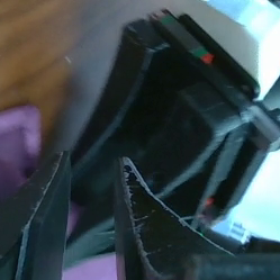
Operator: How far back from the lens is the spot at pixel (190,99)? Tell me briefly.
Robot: The distance from the camera to the spot at pixel (190,99) is 16.1cm.
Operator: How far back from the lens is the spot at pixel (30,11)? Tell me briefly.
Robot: The distance from the camera to the spot at pixel (30,11) is 18.0cm.
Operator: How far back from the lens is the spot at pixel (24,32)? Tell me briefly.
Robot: The distance from the camera to the spot at pixel (24,32) is 18.1cm.
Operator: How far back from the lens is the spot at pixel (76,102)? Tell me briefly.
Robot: The distance from the camera to the spot at pixel (76,102) is 24.0cm.
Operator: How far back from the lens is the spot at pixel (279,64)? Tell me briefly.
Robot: The distance from the camera to the spot at pixel (279,64) is 16.9cm.
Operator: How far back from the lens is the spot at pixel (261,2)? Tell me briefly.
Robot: The distance from the camera to the spot at pixel (261,2) is 13.8cm.
